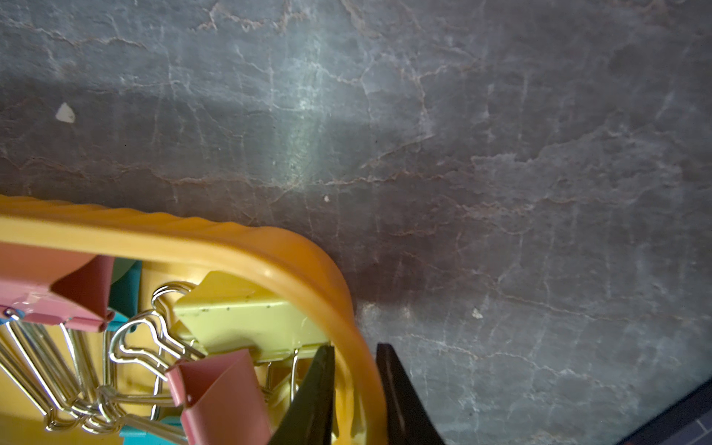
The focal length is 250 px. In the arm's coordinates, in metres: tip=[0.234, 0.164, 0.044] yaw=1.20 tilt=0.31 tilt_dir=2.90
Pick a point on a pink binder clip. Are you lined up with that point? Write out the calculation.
Pink binder clip: pixel (55, 284)
Going straight down, the gripper lands at: (353, 362)
Offset right in the picture ≈ -0.114 m
Offset up in the picture ≈ 0.026 m
Picture right, in the arm's axes = (cos(yaw), sin(yaw)) = (cos(1.20), sin(1.20)) = (0.362, 0.932)
Picture up, in the arm's axes = (-sin(yaw), cos(yaw)) = (-0.932, 0.362)
Move = offset right * picture right + offset up * picture up = -0.114 * (0.362, 0.932) + 0.026 * (-0.932, 0.362) = (-0.066, -0.097) m
New position = tip + move = (0.234, 0.164) + (-0.066, -0.097) = (0.168, 0.067) m
Distance to move = sqrt((-0.066)^2 + (-0.097)^2) = 0.117 m
Lined up (within 0.02 m)? 0.117 >= 0.02, so no
